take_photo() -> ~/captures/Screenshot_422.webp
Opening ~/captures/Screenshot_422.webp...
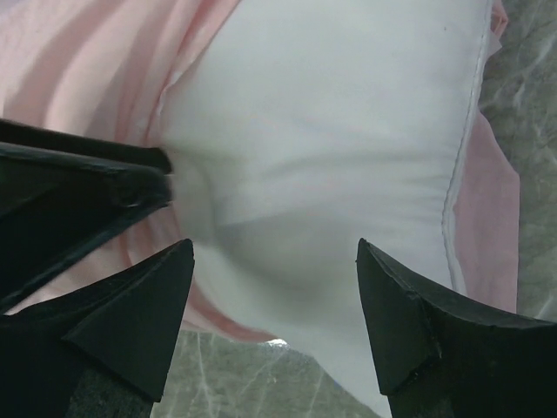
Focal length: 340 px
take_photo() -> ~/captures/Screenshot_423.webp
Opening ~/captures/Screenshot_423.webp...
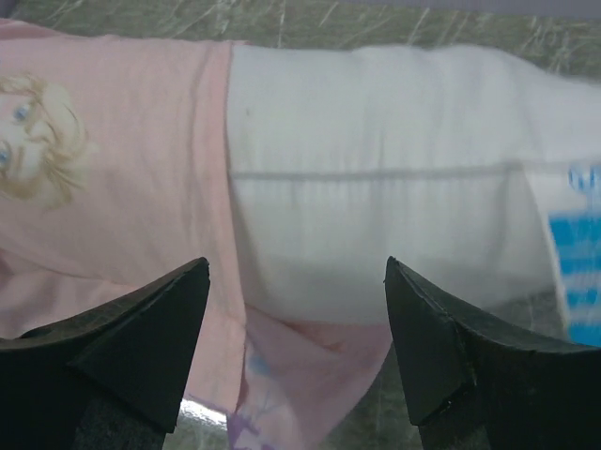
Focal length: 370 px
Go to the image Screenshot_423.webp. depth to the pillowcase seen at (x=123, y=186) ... 19 cm
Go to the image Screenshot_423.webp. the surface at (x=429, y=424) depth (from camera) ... 9 cm
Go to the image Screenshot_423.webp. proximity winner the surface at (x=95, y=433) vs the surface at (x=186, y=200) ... the surface at (x=95, y=433)
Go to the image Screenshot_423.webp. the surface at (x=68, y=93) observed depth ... 20 cm
